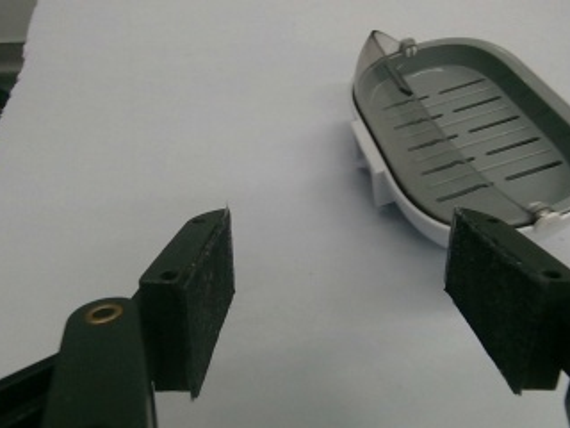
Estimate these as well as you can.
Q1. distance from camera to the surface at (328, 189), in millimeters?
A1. About 203 millimeters.

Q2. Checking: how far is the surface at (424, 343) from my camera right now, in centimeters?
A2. About 15 centimeters.

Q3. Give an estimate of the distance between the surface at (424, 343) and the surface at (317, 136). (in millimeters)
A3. 130 millimeters

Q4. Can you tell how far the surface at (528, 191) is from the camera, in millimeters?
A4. Roughly 155 millimeters.

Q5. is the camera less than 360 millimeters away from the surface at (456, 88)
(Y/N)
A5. Y.

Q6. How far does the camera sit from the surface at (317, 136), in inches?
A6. It's 9 inches away.

